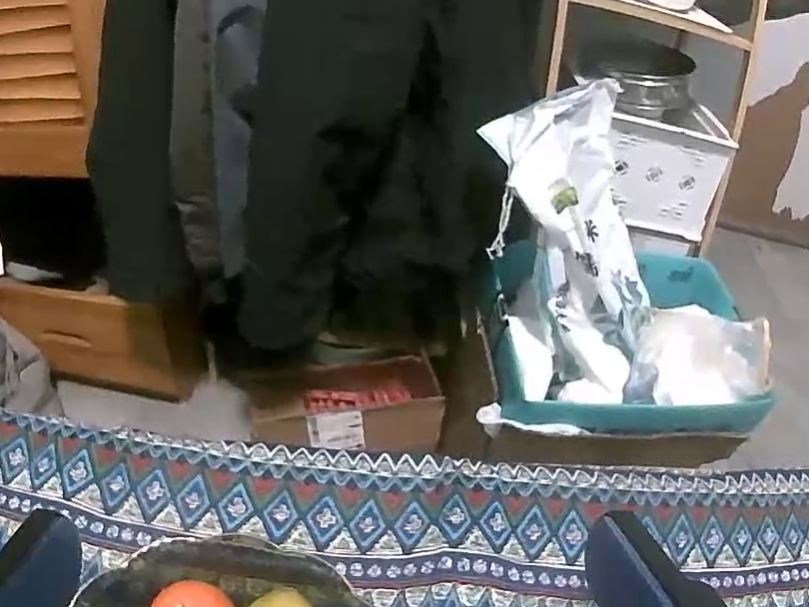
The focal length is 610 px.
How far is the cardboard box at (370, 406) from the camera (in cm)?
89.8
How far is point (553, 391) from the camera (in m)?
0.675
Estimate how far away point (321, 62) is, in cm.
50.9
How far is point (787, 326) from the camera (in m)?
1.248
